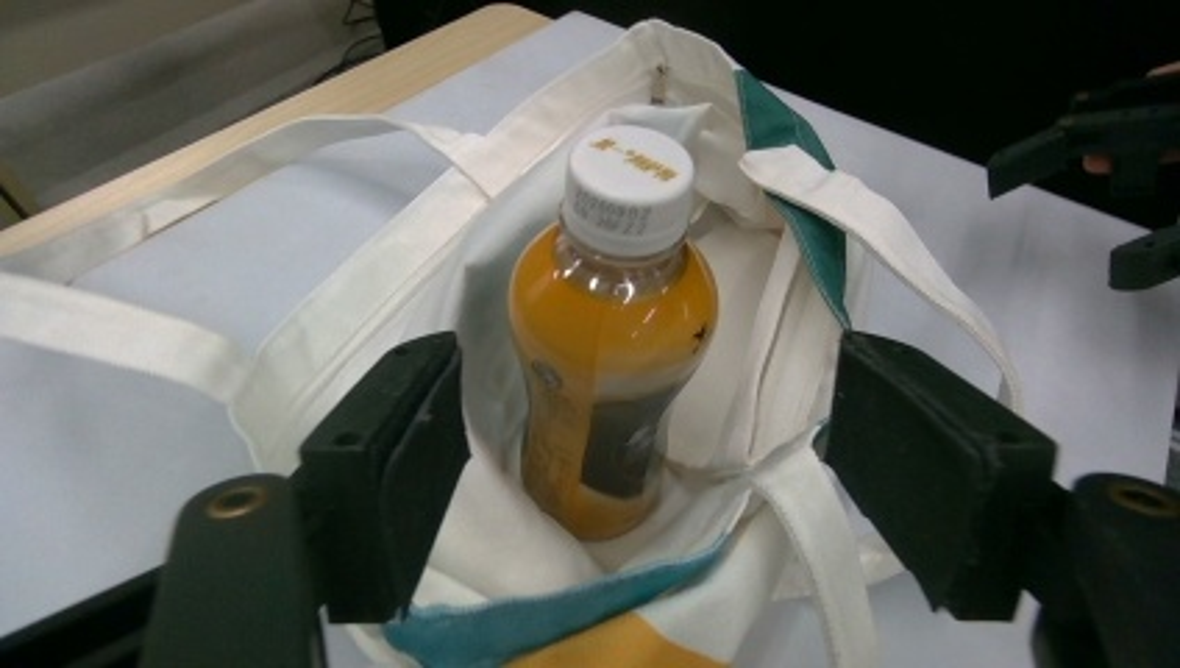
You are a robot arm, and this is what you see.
**Question:** Which one could be packed into the other's tight-fitting case, the bottle @ (613, 293) or the white cap @ (627, 173)? Answer in JSON.
**Answer:** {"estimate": "the white cap"}

**Question:** With the bottle @ (613, 293) in the right hand and the white cap @ (627, 173) in the left, each pinched across its width, which hand has the smaller gap between its fingers, right arm or left arm? Answer in JSON.
**Answer:** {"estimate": "left arm"}

